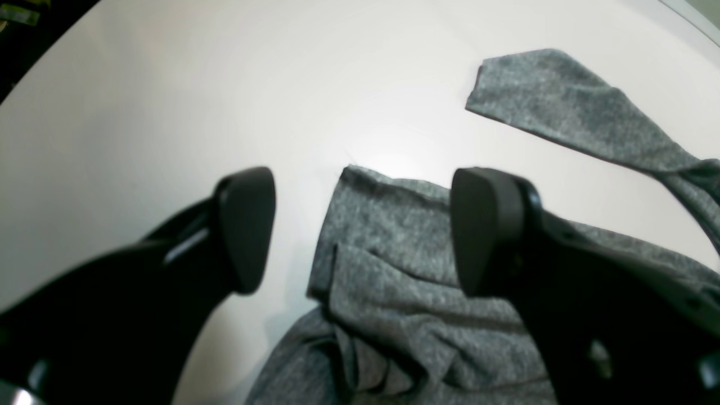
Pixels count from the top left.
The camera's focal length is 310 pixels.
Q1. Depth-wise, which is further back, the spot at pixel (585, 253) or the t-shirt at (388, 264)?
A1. the t-shirt at (388, 264)

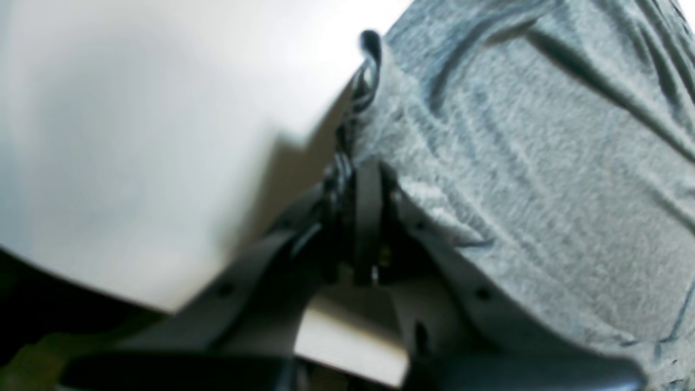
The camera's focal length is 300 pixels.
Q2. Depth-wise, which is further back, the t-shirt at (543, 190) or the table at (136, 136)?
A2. the t-shirt

